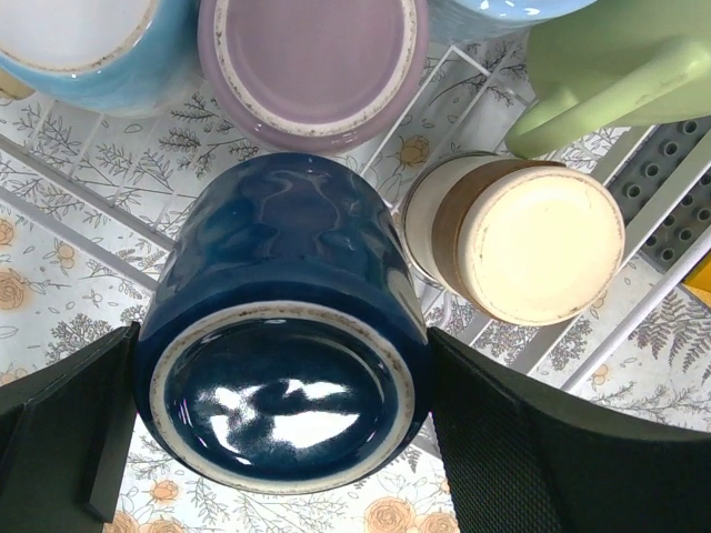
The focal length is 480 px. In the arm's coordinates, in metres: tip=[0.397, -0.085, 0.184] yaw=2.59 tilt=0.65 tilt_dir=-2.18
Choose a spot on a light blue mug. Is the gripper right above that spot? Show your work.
Light blue mug: at (101, 52)
Where the gripper would land: (282, 331)
Offset right in the image ≈ -0.060 m
Offset up in the image ≈ 0.088 m
Image right, in the arm's axes = (cos(yaw), sin(yaw)) = (cos(2.59), sin(2.59)) = (-0.852, 0.524)
Image up, in the arm's axes = (-sin(yaw), cos(yaw)) = (-0.524, -0.852)
Move = offset right × image right + offset up × image up = -0.060 × (-0.852, 0.524) + 0.088 × (-0.524, -0.852) = (0.005, -0.106) m
New position = tip + move = (0.397, -0.085) + (0.005, -0.106) = (0.402, -0.191) m
Distance to move = √(0.005² + (-0.106)²) = 0.106 m
Lined up (within 0.02 m)? 0.106 ≥ 0.02, so no
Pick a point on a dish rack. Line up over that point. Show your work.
Dish rack: at (606, 163)
Where the gripper would land: (282, 331)
Offset right in the image ≈ 0.180 m
Offset up in the image ≈ 0.051 m
Image right, in the arm's axes = (cos(yaw), sin(yaw)) = (cos(2.59), sin(2.59)) = (-0.852, 0.524)
Image up, in the arm's axes = (-sin(yaw), cos(yaw)) = (-0.524, -0.852)
Move = offset right × image right + offset up × image up = 0.180 × (-0.852, 0.524) + 0.051 × (-0.524, -0.852) = (-0.180, 0.051) m
New position = tip + move = (0.397, -0.085) + (-0.180, 0.051) = (0.217, -0.034) m
Distance to move = √((-0.180)² + 0.051²) = 0.187 m
Already lined up (within 0.02 m)? 0.187 ≥ 0.02, so no
